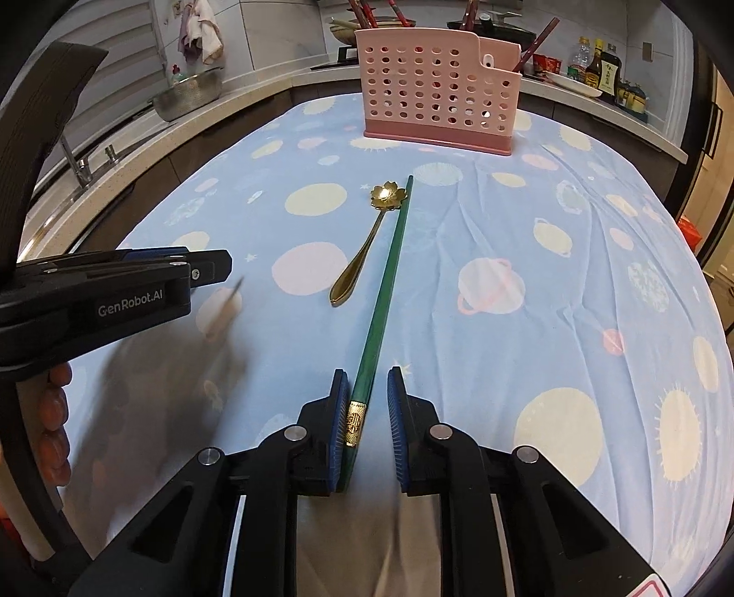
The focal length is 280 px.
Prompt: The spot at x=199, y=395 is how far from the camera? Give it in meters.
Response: 0.128 meters

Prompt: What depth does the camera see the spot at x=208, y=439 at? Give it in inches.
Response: 4.5 inches

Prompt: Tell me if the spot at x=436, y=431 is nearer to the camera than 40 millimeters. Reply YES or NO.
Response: NO

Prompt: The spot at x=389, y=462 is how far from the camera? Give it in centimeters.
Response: 10.5 centimeters

